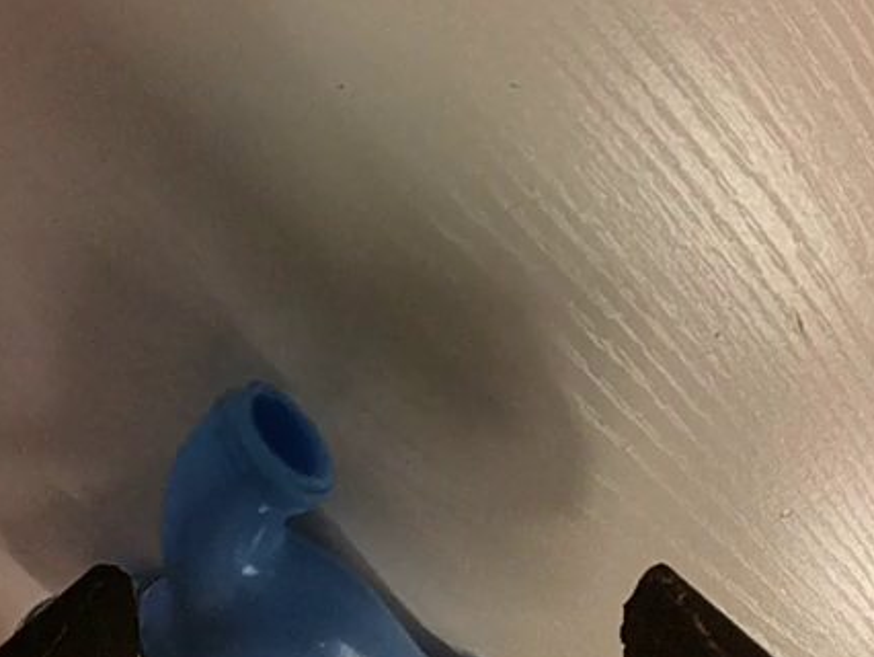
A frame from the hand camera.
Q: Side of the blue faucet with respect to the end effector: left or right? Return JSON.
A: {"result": "left"}
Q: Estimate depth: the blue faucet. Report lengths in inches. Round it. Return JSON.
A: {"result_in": 4}
